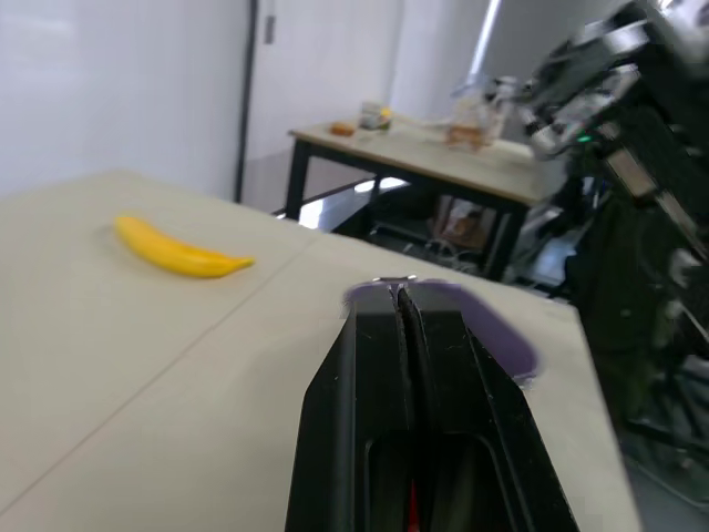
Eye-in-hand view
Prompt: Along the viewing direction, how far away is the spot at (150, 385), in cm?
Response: 34.8 cm

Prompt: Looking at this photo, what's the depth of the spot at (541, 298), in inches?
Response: 26.2 in

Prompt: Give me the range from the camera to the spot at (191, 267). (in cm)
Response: 49.8 cm

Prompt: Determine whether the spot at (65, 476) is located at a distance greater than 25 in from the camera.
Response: no

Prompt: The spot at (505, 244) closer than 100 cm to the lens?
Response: no

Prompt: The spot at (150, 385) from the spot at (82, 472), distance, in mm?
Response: 83 mm

